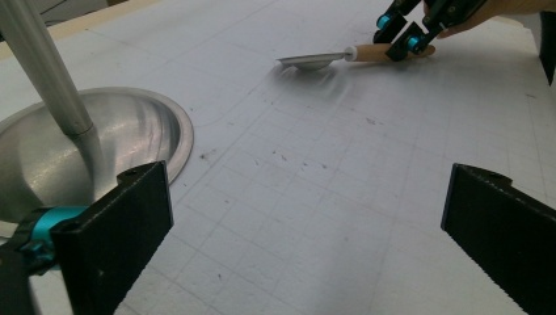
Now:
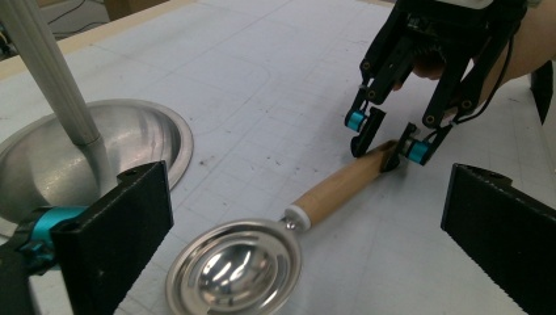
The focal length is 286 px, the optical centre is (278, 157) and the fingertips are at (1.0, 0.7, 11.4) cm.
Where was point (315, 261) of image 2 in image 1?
[325, 267]
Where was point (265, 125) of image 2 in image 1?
[270, 117]
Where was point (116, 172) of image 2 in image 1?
[111, 166]
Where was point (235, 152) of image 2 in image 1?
[238, 146]
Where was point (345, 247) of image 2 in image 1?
[357, 251]
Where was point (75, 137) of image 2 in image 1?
[65, 126]
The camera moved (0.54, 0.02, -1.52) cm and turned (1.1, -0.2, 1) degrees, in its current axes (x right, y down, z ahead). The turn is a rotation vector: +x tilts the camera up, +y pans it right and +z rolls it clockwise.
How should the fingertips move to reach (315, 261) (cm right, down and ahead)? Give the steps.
Match in image 1: (325, 267)
Lens distortion: small
Corrected for the turn = (325, 267) rotated by (-1.1, 0.2, -1) degrees = (328, 273)
Parallax in x = 328 - 315 = 13 px
Pixels from centre = 328 - 278 = 50 px
Depth = (focal length * move right - pixels from centre * move ahead) / parallax = (286 * 0.54 - 50 * (-1.52)) / 13 = (154.44 - (-76)) / 13 = 230.44 / 13 = 17.7 cm
Right of the camera = (x - centre x) * depth / focal length = (315 - 278) * 17.7 / 286 = 2.3 cm
Down from the camera = (y - centre y) * depth / focal length = (261 - 157) * 17.7 / 286 = 6.4 cm
From the fingertips = (right, down, depth) - fingertips = (2.3, 6.4, 17.7) - (1.0, 0.7, 11.4) = (1.3, 5.7, 6.3) cm
Between the fingers? no
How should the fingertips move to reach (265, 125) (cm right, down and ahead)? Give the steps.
Match in image 1: (270, 117)
Lens distortion: small
Corrected for the turn = (270, 117) rotated by (-1.1, 0.2, -1) degrees = (270, 123)
Parallax in x = 270 - 265 = 5 px, too small to triangulate
Estimated depth ~ 26.2 cm
Right of the camera = (x - centre x) * depth / focal length = (265 - 278) * 26.2 / 286 = -1.2 cm
Down from the camera = (y - centre y) * depth / focal length = (125 - 157) * 26.2 / 286 = -2.9 cm
From the fingertips = (right, down, depth) - fingertips = (-1.2, -2.9, 26.2) - (1.0, 0.7, 11.4) = (-2.2, -3.6, 14.8) cm
Between the fingers? no
